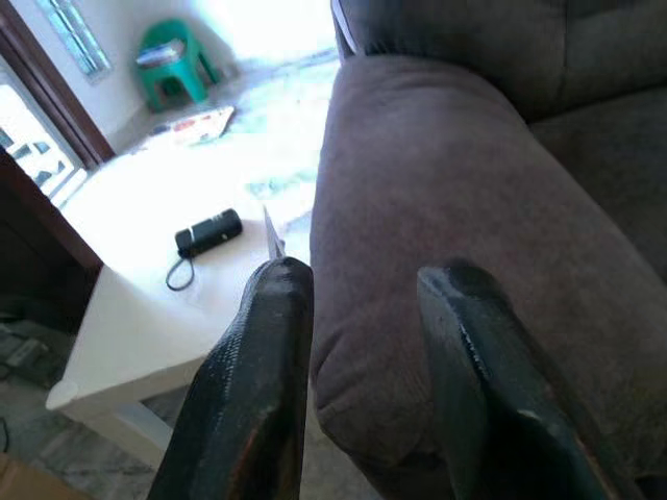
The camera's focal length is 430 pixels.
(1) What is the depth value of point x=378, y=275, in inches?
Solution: 10.8 inches
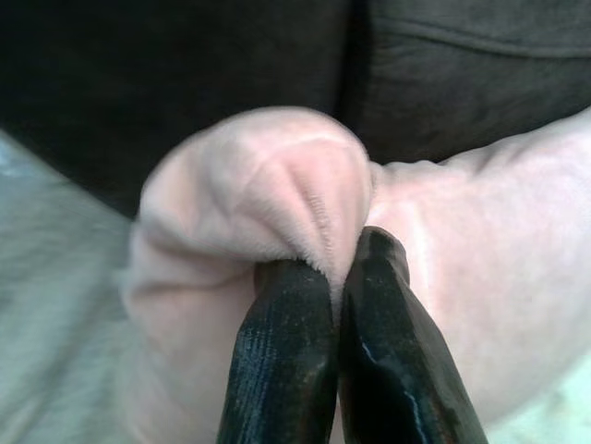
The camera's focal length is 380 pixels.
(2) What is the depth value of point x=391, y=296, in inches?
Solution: 2.5 inches
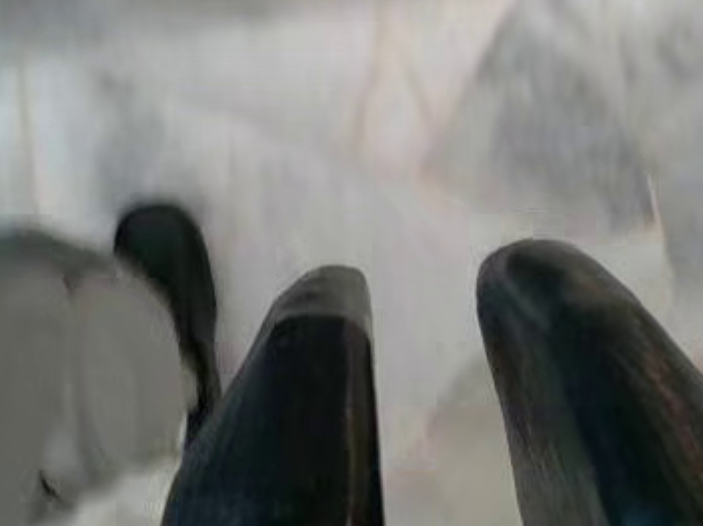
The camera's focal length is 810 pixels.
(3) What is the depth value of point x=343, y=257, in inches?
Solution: 25.2 inches
